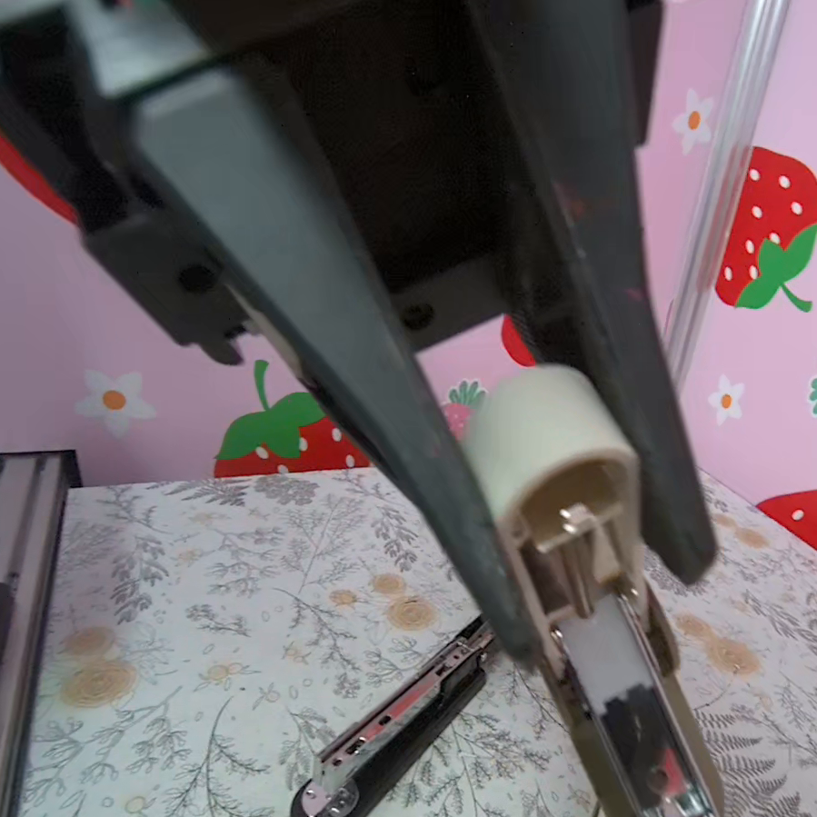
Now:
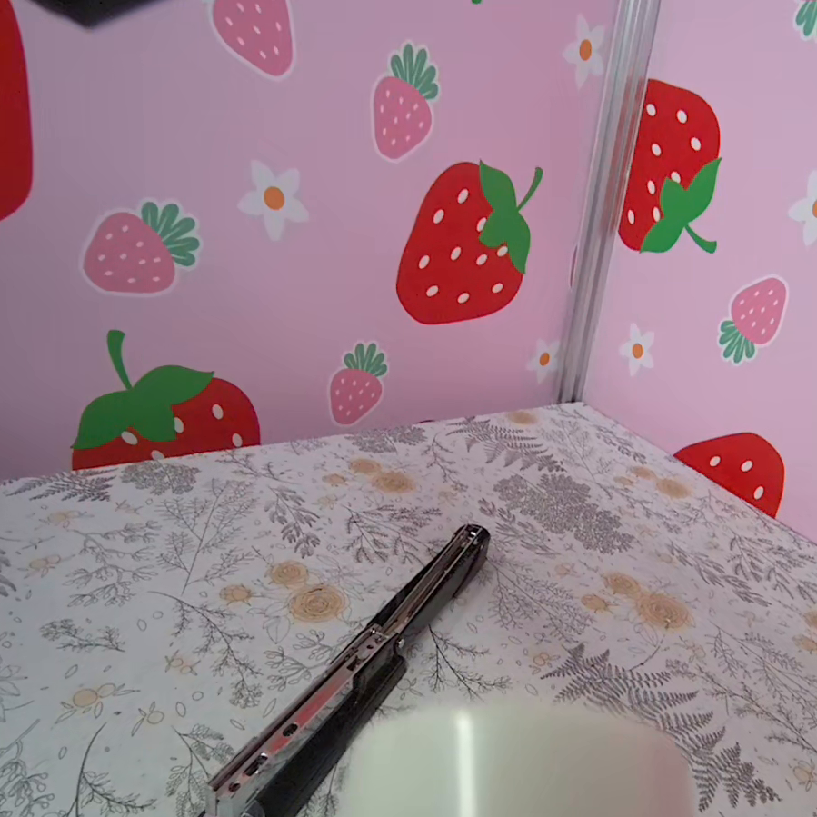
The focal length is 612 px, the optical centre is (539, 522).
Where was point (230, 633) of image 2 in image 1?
[336, 632]
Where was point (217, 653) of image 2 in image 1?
[325, 648]
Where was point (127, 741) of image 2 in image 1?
[249, 713]
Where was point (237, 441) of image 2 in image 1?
[350, 462]
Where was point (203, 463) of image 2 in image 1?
[321, 479]
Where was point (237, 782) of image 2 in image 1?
[340, 758]
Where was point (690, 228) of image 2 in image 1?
[786, 287]
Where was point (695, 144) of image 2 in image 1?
[796, 208]
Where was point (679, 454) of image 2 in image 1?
[761, 505]
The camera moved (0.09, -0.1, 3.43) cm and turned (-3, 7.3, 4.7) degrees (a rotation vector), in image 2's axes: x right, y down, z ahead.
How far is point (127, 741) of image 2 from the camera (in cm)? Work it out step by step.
Match in image 1: (249, 713)
Lens distortion: small, but non-square pixels can throw off triangulation
Depth ≈ 32.6 cm
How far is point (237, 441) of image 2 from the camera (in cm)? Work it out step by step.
Match in image 1: (350, 462)
Lens distortion: small
Without the rotation = (350, 462) rotated by (3, -7.3, -4.7) degrees = (253, 446)
Disparity in x = 253 - 237 = 16 px
Pixels from centre = 253 - 539 = -286 px
Depth = (focal length * move right - pixels from centre * move ahead) / disparity = (612 * 0.09 - (-286) * 3.43) / 16 = (55.08 - (-980.98)) / 16 = 1036.06 / 16 = 64.8 cm
